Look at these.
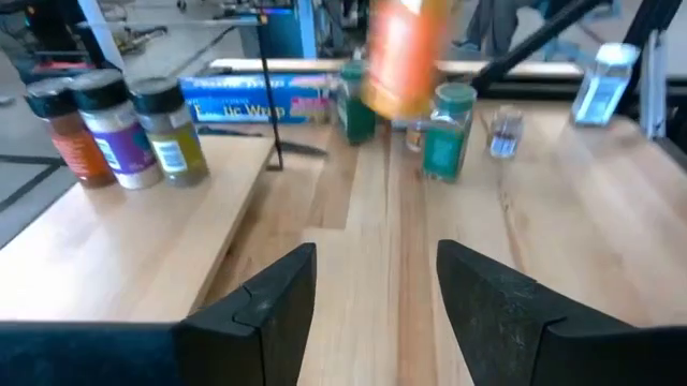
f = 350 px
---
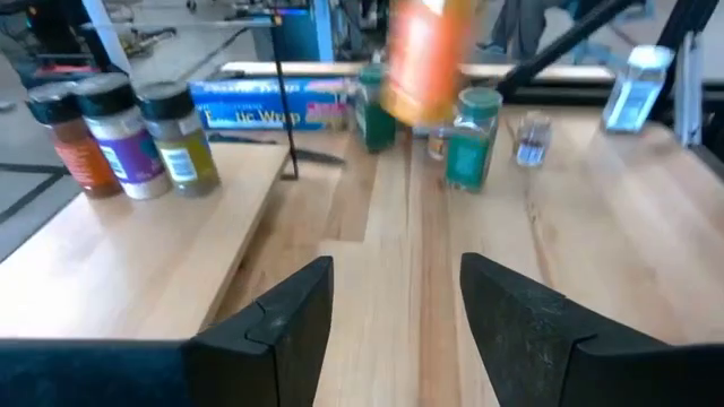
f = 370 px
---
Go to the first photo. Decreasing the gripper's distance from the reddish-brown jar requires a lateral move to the left.
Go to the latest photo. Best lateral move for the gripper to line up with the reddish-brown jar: left.
